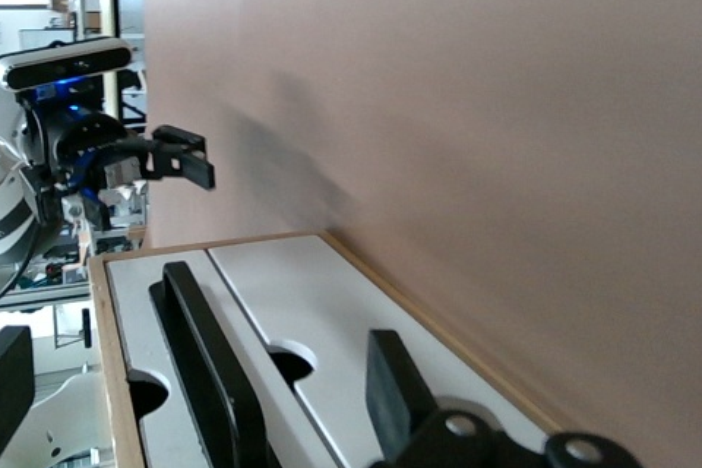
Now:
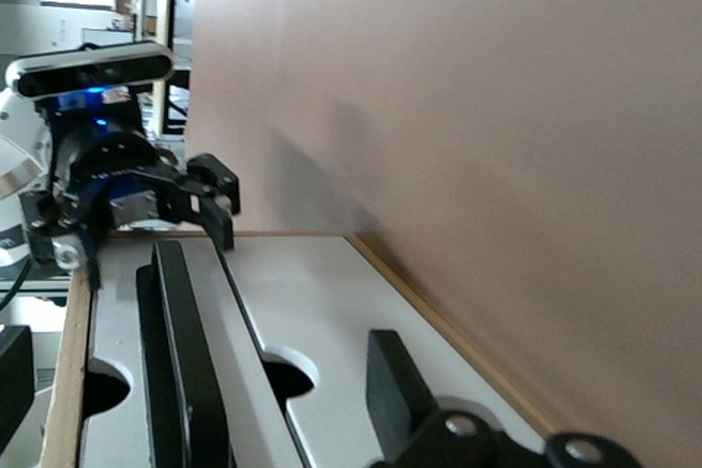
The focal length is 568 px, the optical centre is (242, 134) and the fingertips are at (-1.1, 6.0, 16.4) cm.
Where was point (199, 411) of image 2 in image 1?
[239, 401]
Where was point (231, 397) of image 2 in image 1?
[257, 387]
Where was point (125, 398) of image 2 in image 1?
[166, 399]
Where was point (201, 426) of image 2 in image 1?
[242, 412]
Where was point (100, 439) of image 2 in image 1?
[155, 432]
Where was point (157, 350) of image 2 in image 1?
[186, 357]
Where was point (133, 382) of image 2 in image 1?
[170, 385]
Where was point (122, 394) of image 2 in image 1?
[163, 396]
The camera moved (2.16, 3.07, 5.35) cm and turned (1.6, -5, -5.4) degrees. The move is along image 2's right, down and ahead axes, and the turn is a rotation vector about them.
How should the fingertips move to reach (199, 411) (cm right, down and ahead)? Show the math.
Match in image 1: (239, 401)
Lens distortion: small
Corrected for the turn = (239, 401) rotated by (-1.6, 5, 5.4) degrees = (263, 422)
Parallax in x = 263 - 199 = 64 px
Pixels from centre = 263 - 242 = 21 px
Depth = (focal length * move right - pixels from centre * move ahead) / parallax = (568 * 2.16 - 21 * 5.35) / 64 = (1226.88 - 112.35) / 64 = 1114.53 / 64 = 17.4 cm
Right of the camera = (x - centre x) * depth / focal length = (199 - 242) * 17.4 / 568 = -1.3 cm
Down from the camera = (y - centre y) * depth / focal length = (411 - 134) * 17.4 / 568 = 8.5 cm
From the fingertips = (right, down, depth) - fingertips = (-1.3, 8.5, 17.4) - (-1.1, 6.0, 16.4) = (-0.2, 2.5, 1.0) cm
Would the fingertips close on that exact spot? no
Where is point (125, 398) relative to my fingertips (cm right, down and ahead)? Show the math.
Match in image 1: (166, 399)
Lens distortion: small
Corrected for the turn = (166, 399) rotated by (-1.6, 5, 5.4) degrees = (190, 410)
Parallax in x = 190 - 125 = 65 px
Pixels from centre = 190 - 242 = -52 px
Depth = (focal length * move right - pixels from centre * move ahead) / parallax = (568 * 2.16 - (-52) * 5.35) / 65 = (1226.88 - (-278.2)) / 65 = 1505.08 / 65 = 23.2 cm
Right of the camera = (x - centre x) * depth / focal length = (125 - 242) * 23.2 / 568 = -4.8 cm
Down from the camera = (y - centre y) * depth / focal length = (398 - 134) * 23.2 / 568 = 10.8 cm
From the fingertips = (right, down, depth) - fingertips = (-4.8, 10.8, 23.2) - (-1.1, 6.0, 16.4) = (-3.7, 4.8, 6.8) cm
Would the fingertips close on that exact spot? no
